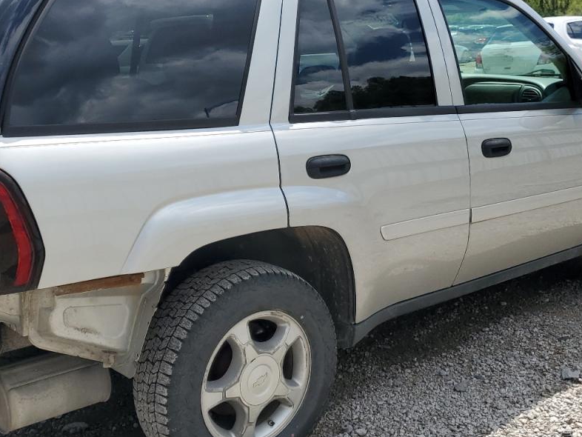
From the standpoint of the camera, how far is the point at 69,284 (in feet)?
7.23

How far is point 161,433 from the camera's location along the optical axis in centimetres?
241

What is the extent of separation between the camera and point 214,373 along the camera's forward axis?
2.63m

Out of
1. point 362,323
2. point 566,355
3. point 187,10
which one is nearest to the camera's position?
point 187,10

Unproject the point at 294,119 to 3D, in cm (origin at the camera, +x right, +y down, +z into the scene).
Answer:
(1, -37, 270)

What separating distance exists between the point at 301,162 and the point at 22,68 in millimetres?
1021

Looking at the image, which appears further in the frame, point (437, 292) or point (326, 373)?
point (437, 292)

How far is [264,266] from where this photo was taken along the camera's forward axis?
8.64ft

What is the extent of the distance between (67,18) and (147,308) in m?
0.97

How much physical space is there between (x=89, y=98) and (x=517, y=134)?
84.1 inches

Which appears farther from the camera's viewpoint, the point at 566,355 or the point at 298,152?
the point at 566,355

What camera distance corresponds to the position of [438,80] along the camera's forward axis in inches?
128

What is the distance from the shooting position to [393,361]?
12.3 feet

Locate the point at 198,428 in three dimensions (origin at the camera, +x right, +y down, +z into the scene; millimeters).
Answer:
(-317, 721, 2462)

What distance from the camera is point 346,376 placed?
3578 millimetres

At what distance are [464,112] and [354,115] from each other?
0.69 metres

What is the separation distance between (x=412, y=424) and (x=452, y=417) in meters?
0.19

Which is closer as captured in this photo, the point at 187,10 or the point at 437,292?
the point at 187,10

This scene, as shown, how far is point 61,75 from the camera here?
2.19 m

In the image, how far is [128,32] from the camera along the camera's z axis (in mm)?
2337

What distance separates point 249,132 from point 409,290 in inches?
45.8

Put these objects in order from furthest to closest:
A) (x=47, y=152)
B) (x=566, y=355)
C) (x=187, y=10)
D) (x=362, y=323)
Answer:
(x=566, y=355), (x=362, y=323), (x=187, y=10), (x=47, y=152)

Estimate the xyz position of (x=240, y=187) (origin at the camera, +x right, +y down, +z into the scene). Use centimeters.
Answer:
(-18, -11, 248)
